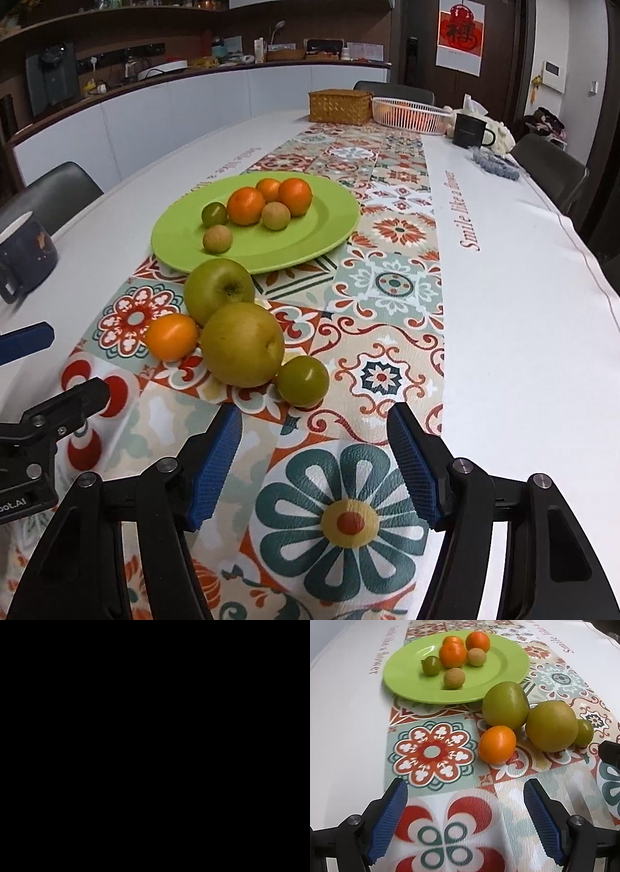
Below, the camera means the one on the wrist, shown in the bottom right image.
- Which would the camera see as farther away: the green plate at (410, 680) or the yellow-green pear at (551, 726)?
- The green plate
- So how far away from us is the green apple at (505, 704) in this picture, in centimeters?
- 17.4 centimeters
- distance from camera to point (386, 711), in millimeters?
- 236 millimeters
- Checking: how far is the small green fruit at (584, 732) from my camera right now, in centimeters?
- 17.4 centimeters
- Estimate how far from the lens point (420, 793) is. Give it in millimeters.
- 169 millimeters
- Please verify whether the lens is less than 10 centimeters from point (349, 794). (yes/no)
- No
